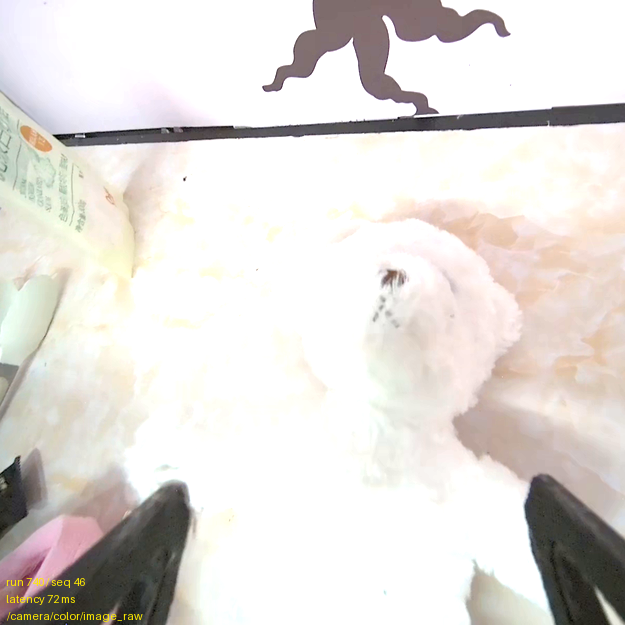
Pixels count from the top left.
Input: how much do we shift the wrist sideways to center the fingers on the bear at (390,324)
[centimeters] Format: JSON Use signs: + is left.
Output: {"left_cm": -1.8}
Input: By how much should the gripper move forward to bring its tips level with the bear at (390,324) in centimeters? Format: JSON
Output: {"value_cm": 7.6}
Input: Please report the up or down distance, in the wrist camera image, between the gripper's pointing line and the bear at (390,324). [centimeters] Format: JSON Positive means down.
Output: {"down_cm": -0.5}
